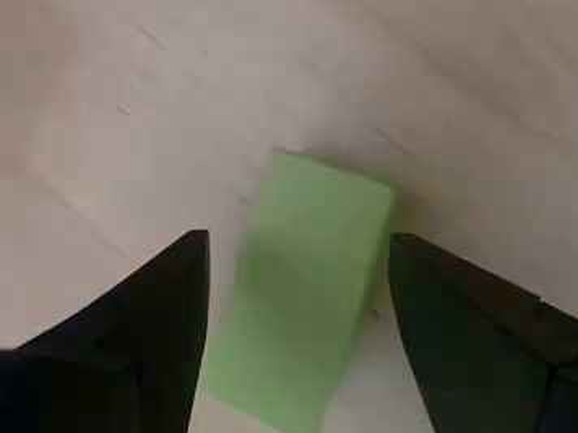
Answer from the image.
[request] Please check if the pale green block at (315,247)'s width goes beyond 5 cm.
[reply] No
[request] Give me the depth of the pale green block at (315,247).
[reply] Maybe 11.3 cm.
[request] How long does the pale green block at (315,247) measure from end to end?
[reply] Estimated 5.8 cm.
